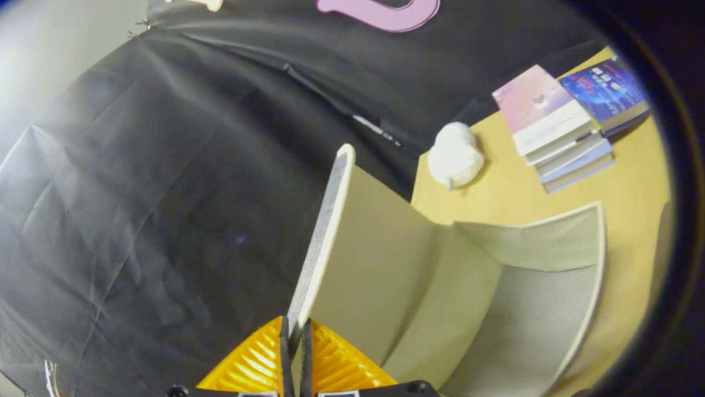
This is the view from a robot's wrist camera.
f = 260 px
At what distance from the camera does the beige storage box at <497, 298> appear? Around 313 mm.
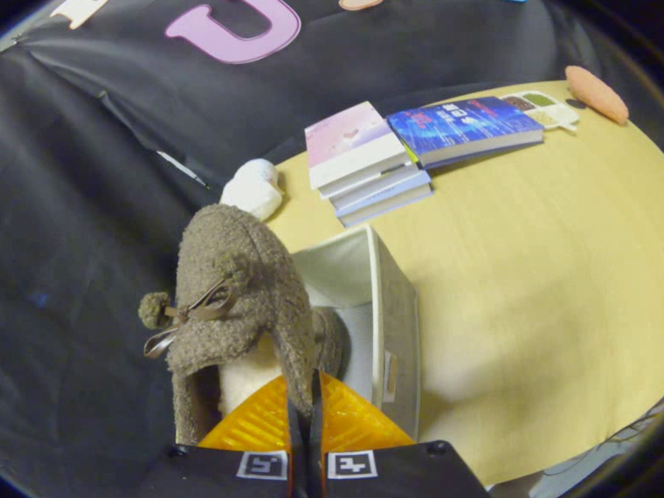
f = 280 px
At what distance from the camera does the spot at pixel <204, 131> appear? Around 733 mm.
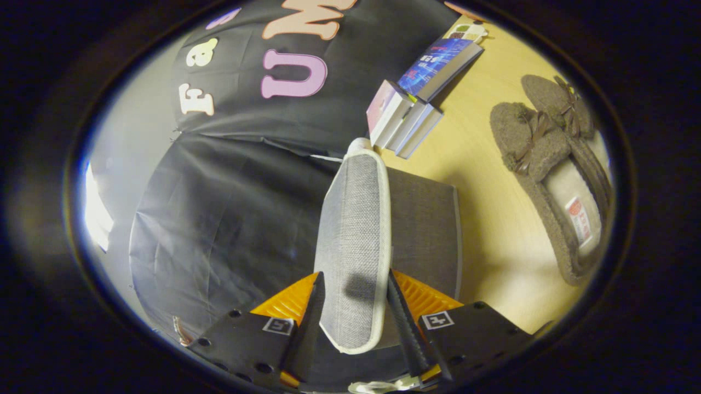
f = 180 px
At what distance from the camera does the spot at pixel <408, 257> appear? Around 179 mm.
